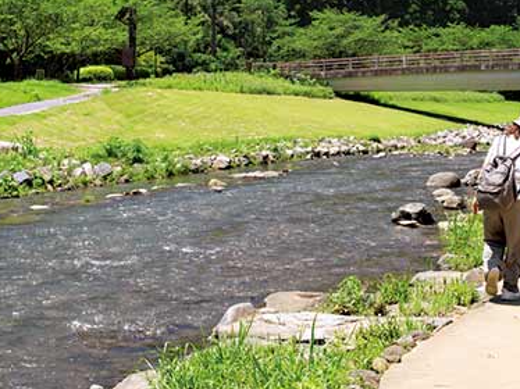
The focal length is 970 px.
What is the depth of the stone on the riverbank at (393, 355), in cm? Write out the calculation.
Edge pixels: (400, 345), (387, 362)
Physical size ≈ 19.5 cm
Size in pixels = √((400 - 387)² + (362 - 345)²) = 21 px
Depth = focal length · physical size / size in pixels = 970 · 19.5 / 21 = 900.7 cm
